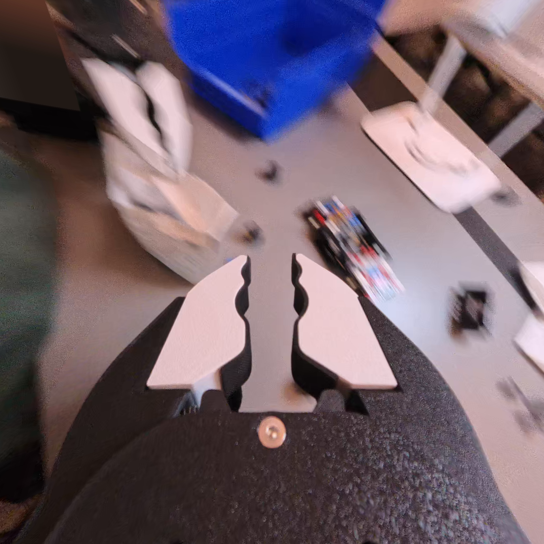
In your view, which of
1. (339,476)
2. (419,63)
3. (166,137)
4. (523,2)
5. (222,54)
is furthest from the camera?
(419,63)

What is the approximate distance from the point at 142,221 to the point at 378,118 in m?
0.469

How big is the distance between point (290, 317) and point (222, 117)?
352 mm

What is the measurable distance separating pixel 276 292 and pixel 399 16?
15.39 inches

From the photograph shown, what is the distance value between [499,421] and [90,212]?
53.3 centimetres

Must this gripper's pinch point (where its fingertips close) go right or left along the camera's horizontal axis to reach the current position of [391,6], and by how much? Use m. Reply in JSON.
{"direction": "right", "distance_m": 0.160}

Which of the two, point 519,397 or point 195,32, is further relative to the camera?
point 195,32

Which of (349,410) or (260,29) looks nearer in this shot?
(349,410)

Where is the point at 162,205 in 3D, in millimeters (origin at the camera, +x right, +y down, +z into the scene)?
(-105, -64, 219)

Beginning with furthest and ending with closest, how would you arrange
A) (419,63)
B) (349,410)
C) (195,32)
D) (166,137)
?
(419,63) > (195,32) > (166,137) > (349,410)

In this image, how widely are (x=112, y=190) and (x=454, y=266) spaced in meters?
0.432

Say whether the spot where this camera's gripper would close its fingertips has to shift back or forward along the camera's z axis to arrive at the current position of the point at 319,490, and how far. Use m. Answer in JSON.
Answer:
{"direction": "back", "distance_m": 0.103}

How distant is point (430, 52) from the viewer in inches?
80.55

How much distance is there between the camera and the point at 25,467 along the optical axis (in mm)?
247

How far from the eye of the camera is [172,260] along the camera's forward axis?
0.675 feet

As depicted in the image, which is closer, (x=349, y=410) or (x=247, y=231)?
(x=349, y=410)

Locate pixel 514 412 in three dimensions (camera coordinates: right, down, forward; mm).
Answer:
(274, 159, 258)

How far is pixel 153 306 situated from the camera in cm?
25.0

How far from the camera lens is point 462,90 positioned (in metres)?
1.913

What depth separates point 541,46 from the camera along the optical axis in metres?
0.239

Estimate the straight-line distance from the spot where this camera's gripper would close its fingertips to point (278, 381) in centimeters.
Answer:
15.4

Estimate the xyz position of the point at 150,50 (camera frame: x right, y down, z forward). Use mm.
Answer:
(-106, -194, 200)

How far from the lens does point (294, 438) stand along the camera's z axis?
0.049 meters

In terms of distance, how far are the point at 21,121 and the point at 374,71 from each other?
65.1cm

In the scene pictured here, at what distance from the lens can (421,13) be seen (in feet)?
0.897

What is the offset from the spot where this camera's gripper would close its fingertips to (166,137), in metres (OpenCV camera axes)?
(-0.097, -0.116, 0.066)

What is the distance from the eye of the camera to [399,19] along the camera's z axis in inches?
11.69
